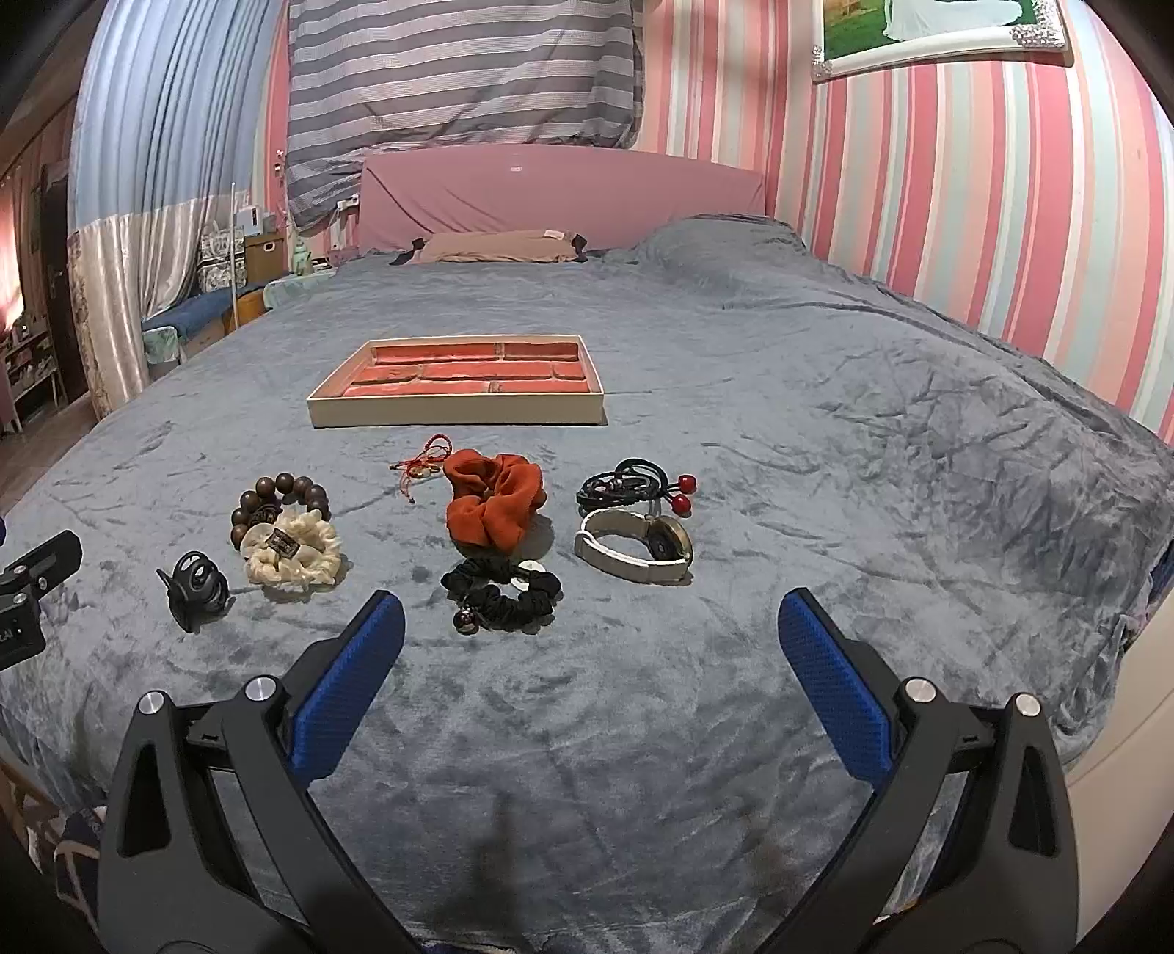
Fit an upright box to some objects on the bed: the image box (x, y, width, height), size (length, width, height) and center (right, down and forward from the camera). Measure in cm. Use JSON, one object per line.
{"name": "black scrunchie", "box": [440, 556, 121, 73], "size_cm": [6.1, 5.2, 2.0], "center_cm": [-5.1, 7.1, 27.3]}
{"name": "white wristwatch", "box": [575, 508, 118, 75], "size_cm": [8.1, 5.0, 2.5], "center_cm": [3.4, 4.5, 31.7]}

